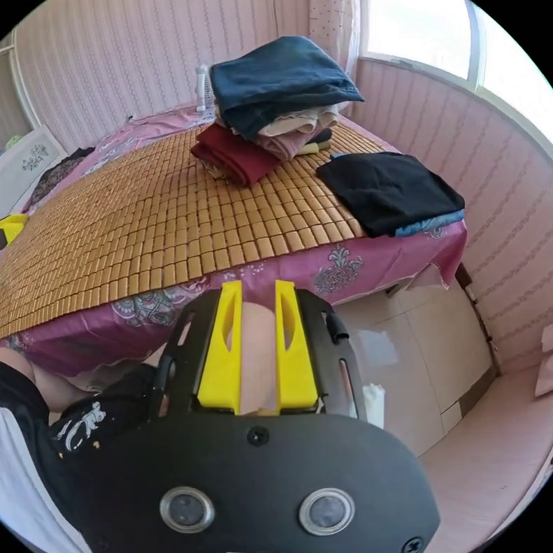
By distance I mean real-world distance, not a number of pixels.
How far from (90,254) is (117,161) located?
759mm

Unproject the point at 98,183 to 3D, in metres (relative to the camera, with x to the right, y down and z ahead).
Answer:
(-0.842, -0.462, 0.635)

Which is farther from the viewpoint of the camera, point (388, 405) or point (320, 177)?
point (388, 405)

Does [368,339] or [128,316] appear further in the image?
[368,339]

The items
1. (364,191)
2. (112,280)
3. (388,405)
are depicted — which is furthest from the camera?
(388,405)

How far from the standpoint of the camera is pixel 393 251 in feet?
1.46

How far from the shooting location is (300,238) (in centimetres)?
39.0

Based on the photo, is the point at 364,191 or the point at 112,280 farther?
the point at 364,191

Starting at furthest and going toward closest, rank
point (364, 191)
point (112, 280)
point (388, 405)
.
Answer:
1. point (388, 405)
2. point (364, 191)
3. point (112, 280)

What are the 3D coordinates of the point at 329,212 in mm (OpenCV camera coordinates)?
(122, -146, 427)

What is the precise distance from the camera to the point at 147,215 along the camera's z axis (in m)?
0.45

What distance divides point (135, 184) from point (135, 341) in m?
0.56

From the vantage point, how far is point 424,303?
980 millimetres

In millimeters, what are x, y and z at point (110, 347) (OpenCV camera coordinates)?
(-451, 195, 393)

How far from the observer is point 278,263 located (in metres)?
0.38

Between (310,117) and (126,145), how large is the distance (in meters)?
1.32

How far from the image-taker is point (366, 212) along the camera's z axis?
15.88 inches

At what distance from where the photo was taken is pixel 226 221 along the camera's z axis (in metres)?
0.42

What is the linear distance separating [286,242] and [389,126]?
184.8cm

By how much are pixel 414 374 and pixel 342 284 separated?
2.560ft

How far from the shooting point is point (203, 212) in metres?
0.44

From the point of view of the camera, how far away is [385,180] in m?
0.42

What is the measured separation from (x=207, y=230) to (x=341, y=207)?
0.31 metres
